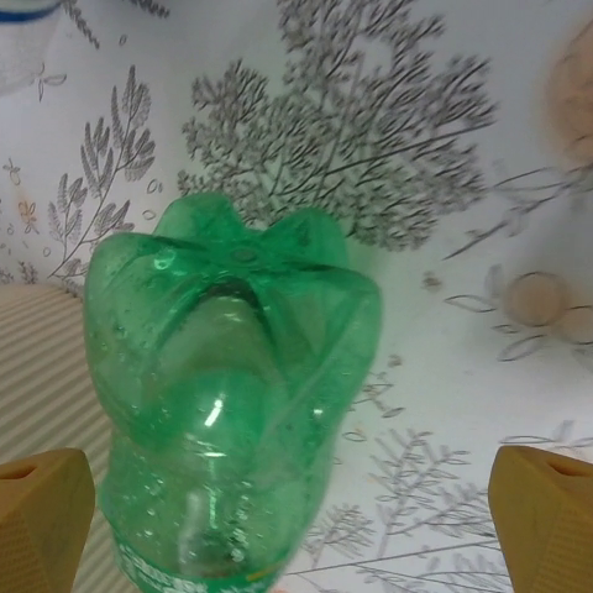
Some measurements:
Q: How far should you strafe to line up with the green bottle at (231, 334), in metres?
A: left by 0.010m
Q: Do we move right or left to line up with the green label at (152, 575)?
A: left
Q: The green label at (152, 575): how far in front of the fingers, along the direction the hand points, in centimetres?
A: 0.6cm
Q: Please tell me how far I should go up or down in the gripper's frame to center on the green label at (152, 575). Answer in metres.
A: down by 0.040m
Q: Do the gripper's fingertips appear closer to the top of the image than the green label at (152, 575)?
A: yes
